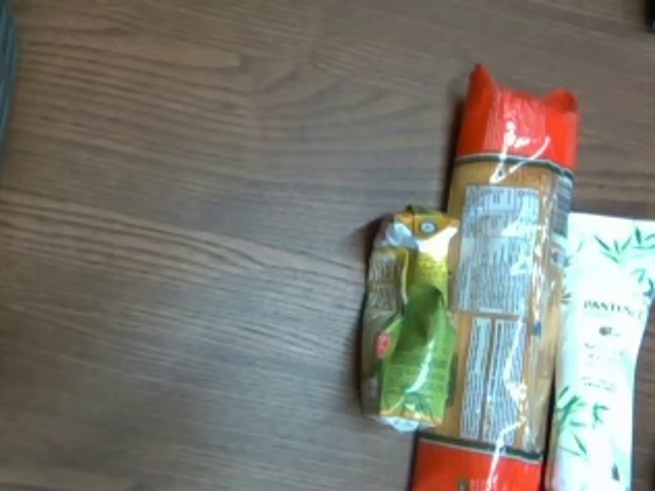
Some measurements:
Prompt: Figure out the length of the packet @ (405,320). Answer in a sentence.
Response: I'd say 128 millimetres.

